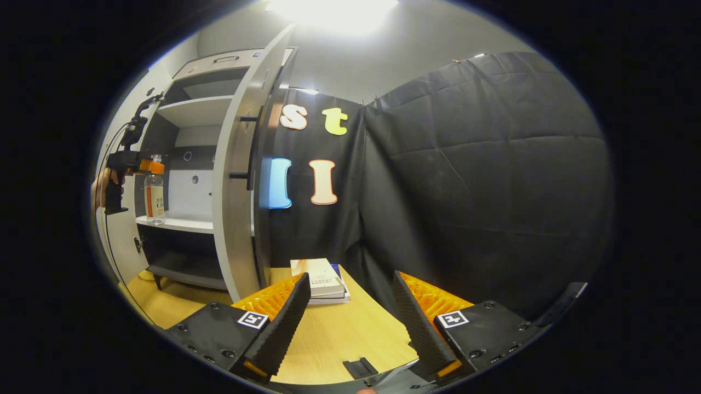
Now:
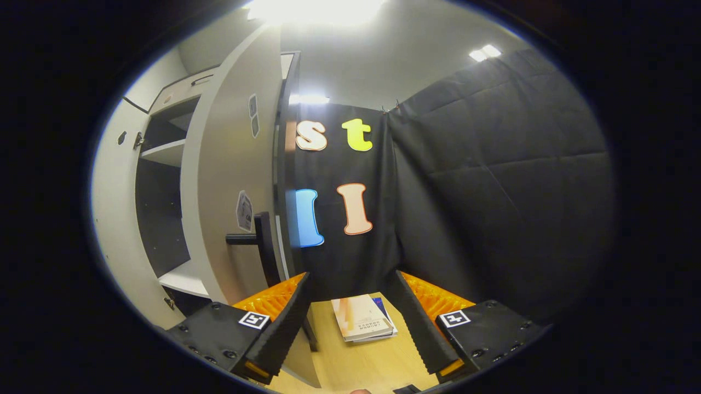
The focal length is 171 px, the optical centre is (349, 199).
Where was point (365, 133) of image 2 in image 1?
[341, 121]
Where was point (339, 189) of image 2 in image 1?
[311, 163]
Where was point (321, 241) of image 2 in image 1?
[288, 204]
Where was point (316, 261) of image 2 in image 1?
[281, 223]
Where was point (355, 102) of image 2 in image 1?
[338, 94]
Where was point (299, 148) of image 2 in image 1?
[282, 125]
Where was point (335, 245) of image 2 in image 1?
[301, 211]
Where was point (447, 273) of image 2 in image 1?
[403, 247]
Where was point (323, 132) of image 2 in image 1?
[305, 115]
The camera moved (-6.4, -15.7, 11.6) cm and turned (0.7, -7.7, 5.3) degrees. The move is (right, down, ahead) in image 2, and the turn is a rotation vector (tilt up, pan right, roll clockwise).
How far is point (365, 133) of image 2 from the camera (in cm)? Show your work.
Match in image 1: (341, 121)
Lens distortion: too large to triangulate
Estimated depth ≈ 105.1 cm
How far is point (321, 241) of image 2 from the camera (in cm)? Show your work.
Match in image 1: (288, 204)
Lens distortion: too large to triangulate
Estimated depth ≈ 76.6 cm
